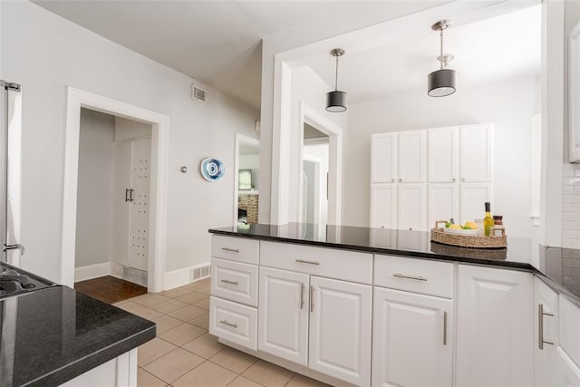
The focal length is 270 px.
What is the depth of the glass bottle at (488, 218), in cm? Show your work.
Edge pixels: (488, 201), (488, 236)
Real size ≈ 19.5 cm
Size in the image = 236 − 201 = 35 px
Distance from the camera = focal length × real size ÷ size in the image = 270 × 19.5 ÷ 35 = 150.4 cm
